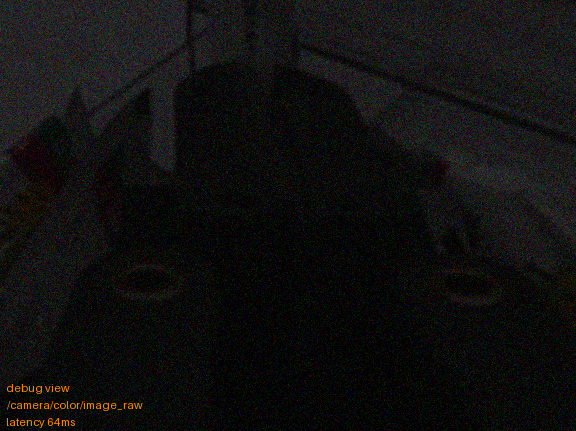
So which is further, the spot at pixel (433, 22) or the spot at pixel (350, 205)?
the spot at pixel (433, 22)

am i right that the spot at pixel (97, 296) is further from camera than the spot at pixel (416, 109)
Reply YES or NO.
NO

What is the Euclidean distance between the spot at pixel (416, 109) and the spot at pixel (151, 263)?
roughly 0.159 m

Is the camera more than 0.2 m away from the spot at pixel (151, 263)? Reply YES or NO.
NO

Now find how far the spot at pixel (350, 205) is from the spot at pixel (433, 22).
roughly 0.340 m

